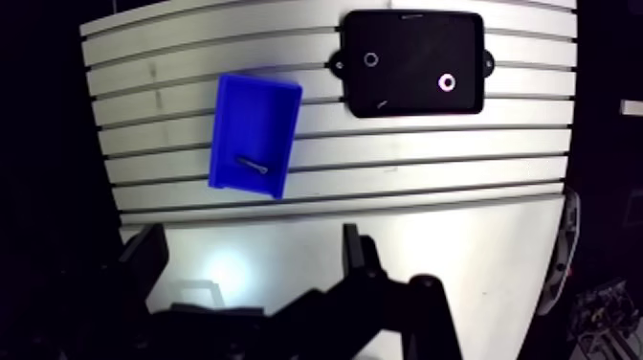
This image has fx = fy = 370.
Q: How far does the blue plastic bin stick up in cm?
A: 6.8
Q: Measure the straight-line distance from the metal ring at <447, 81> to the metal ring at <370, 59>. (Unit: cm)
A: 11.7
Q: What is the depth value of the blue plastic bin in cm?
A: 51.1
